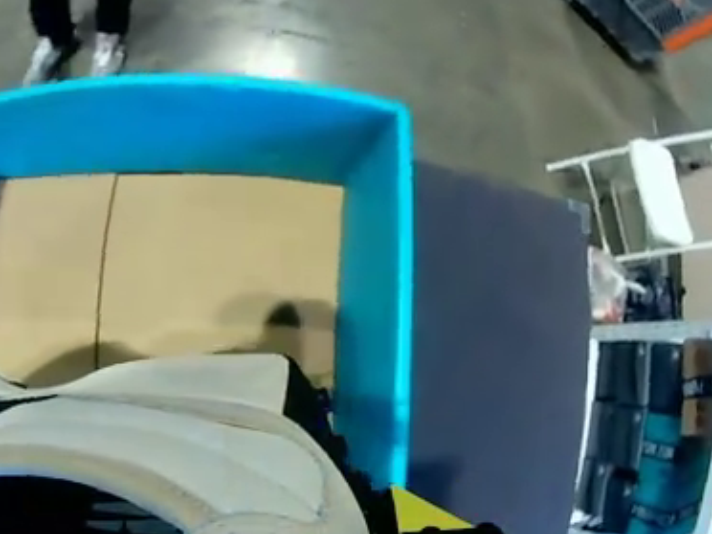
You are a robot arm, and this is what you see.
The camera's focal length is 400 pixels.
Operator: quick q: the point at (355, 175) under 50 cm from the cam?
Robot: Yes.
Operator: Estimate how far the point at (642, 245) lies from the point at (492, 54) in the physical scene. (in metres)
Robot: Just about 1.175 m.
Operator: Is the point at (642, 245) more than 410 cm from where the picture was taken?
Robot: No.
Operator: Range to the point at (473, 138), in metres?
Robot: 1.431 m.
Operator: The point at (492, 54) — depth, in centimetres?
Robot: 157.0 cm, roughly.
